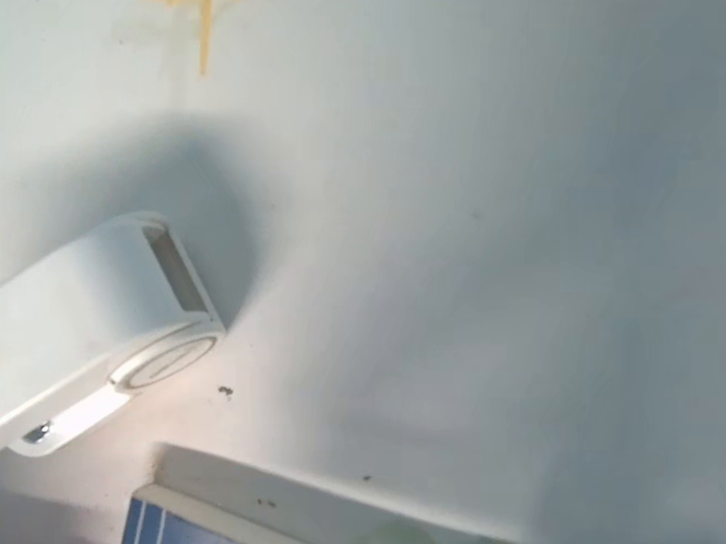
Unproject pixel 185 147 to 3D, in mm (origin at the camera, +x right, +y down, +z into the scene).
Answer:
(-42, -27, 129)

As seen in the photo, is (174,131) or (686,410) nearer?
(686,410)

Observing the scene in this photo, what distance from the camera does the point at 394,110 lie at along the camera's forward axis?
122mm

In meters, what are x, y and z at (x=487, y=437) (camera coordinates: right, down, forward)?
(0.024, 0.032, 0.114)

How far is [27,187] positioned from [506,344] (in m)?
0.12

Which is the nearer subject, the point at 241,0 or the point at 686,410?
the point at 686,410

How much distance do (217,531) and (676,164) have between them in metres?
0.11

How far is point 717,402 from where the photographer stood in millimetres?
108

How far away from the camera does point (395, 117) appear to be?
0.12 metres

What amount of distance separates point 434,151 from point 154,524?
96mm

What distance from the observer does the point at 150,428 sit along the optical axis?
123 millimetres

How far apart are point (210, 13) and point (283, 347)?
0.07m

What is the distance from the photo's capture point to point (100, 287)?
0.289 feet

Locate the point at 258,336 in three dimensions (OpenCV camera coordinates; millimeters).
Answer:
(-24, 14, 122)

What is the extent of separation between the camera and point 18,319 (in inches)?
3.40

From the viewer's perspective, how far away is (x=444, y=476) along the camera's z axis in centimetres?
11.4

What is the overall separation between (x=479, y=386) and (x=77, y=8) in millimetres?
129

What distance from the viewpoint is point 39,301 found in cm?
8.7

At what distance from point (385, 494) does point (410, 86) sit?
80 millimetres

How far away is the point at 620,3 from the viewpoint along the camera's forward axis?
0.382 ft
